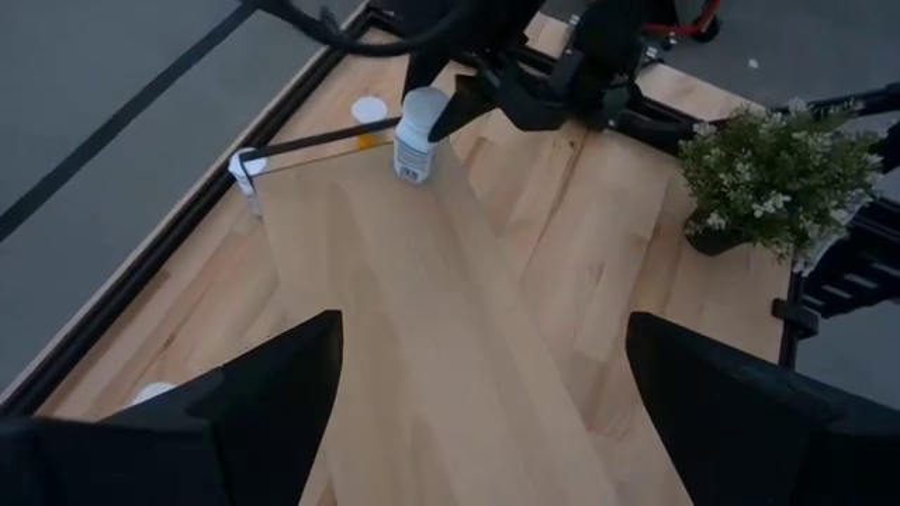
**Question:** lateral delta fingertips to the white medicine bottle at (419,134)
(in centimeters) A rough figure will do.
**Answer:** left by 4 cm

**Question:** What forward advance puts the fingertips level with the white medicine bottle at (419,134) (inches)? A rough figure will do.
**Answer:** 11 in

